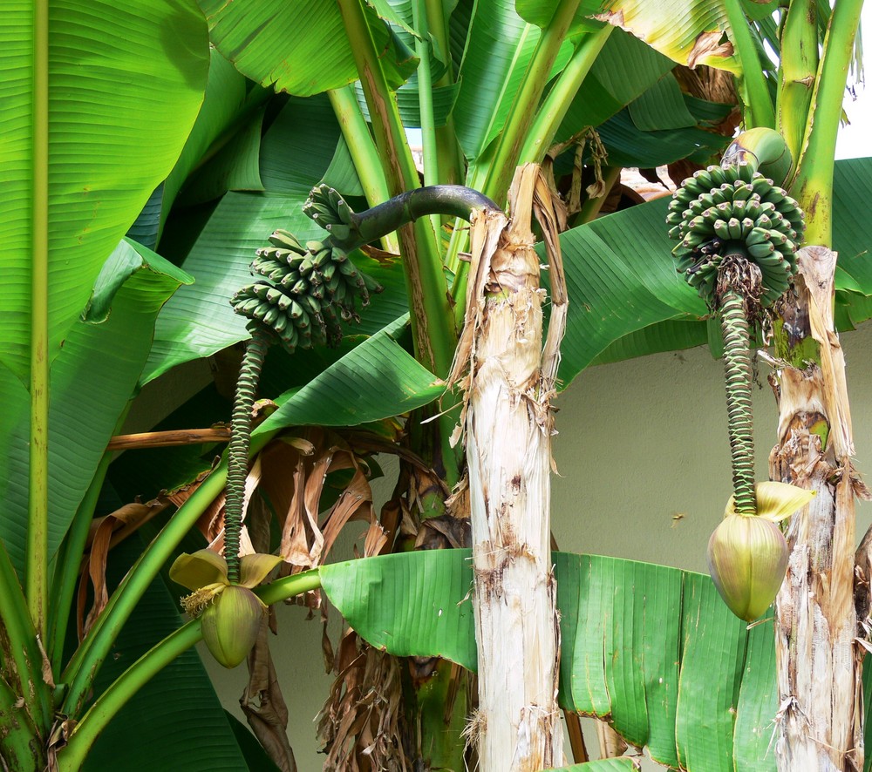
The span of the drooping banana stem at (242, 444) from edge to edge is 0.04 m.
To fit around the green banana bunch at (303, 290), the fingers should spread 0.30 m.
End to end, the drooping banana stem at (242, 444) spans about 0.51 m.
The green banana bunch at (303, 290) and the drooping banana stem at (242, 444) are 0.40 m apart.
